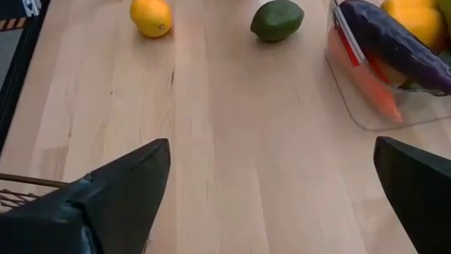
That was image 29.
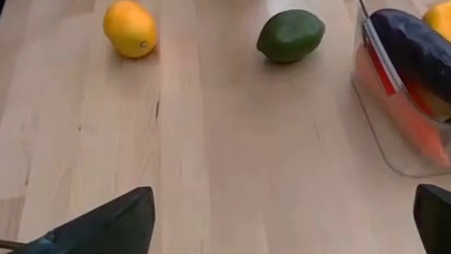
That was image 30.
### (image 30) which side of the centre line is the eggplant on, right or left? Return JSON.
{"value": "right"}

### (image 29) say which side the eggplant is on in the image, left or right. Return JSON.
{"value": "right"}

